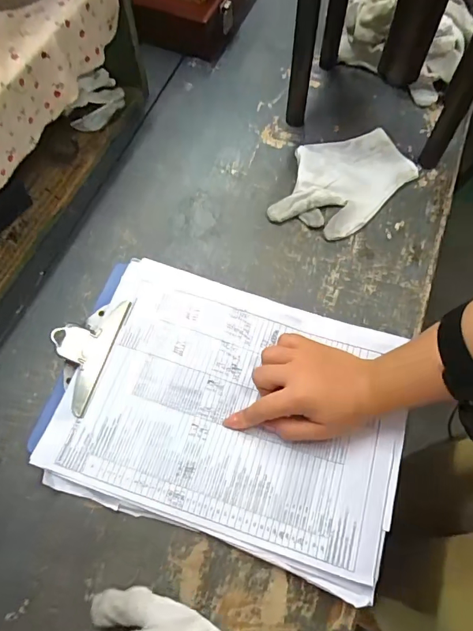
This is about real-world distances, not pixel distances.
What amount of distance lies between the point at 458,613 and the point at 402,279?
1.252 feet

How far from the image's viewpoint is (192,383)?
0.42 meters

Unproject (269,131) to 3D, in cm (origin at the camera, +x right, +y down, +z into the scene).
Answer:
(4.4, -24.2, 57.1)

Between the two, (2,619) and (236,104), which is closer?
(2,619)

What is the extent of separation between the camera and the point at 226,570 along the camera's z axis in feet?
1.21

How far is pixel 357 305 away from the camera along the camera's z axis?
18.28 inches

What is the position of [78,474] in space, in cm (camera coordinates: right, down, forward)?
(-13.9, 14.0, 38.2)

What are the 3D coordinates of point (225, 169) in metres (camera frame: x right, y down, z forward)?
(-0.014, -0.183, 0.544)

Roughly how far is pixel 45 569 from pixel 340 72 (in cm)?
69.0

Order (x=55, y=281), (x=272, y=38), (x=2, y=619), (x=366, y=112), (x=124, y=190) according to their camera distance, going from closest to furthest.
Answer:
(x=2, y=619) → (x=55, y=281) → (x=124, y=190) → (x=366, y=112) → (x=272, y=38)

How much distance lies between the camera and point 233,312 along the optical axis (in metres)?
0.44

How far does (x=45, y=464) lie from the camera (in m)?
0.38

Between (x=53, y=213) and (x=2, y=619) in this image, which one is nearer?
(x=2, y=619)

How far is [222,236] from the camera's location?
49.8 centimetres

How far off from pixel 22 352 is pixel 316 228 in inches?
13.49

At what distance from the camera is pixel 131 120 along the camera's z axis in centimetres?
56.3

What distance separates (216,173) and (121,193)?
0.12 m

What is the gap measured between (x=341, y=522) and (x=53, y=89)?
1.555 feet

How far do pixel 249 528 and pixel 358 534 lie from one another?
91mm

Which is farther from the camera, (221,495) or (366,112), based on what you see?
(366,112)

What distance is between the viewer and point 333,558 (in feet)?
1.17

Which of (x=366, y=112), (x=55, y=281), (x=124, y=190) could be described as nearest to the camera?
(x=55, y=281)

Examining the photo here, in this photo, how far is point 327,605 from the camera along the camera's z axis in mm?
354
